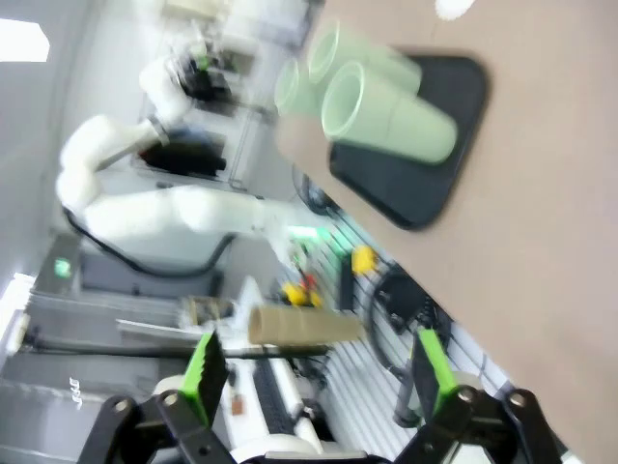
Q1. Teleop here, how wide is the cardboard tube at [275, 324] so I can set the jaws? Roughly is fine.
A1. 3 in

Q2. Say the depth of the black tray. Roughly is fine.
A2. 19 in

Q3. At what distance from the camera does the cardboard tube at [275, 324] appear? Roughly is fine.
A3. 26 in

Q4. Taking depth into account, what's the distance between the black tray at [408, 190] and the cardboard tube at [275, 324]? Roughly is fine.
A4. 14 in

